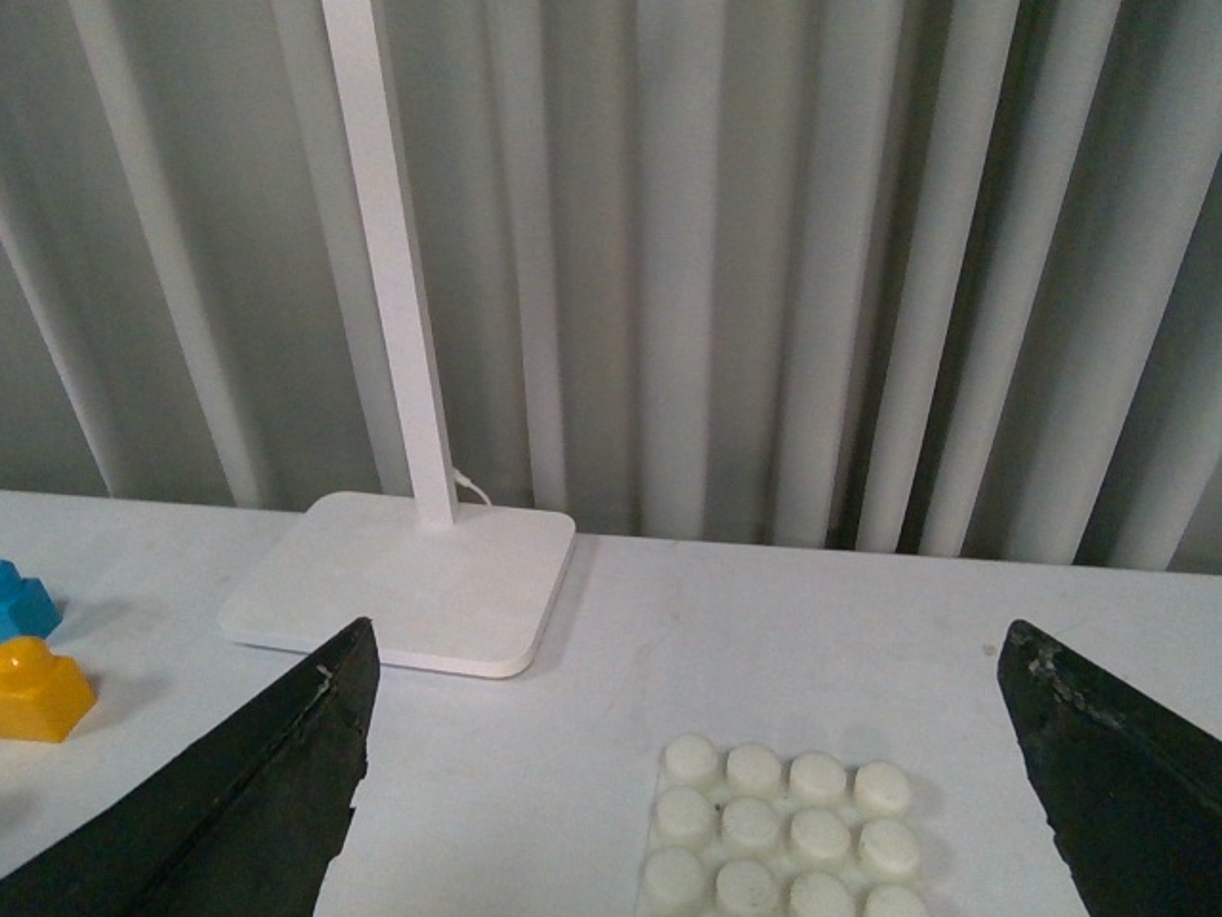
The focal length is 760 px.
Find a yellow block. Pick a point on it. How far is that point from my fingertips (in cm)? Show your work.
Where the fingertips would meet: at (671, 638), depth ≈ 10.0 cm
Yellow block: at (44, 688), depth ≈ 41.2 cm
Forward = object depth - fingertip depth = 41.2 - 10.0 = 31.2 cm
Right of the fingertips ≈ -31.8 cm
Down from the fingertips ≈ 9.8 cm
Distance = sqrt(forward^2 + right^2 + down^2) = sqrt(31.2^2 + (-31.8)^2 + 9.8^2) = 45.6 cm
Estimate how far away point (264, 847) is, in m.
0.073
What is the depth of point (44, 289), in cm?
59.8
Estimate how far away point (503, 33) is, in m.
0.469
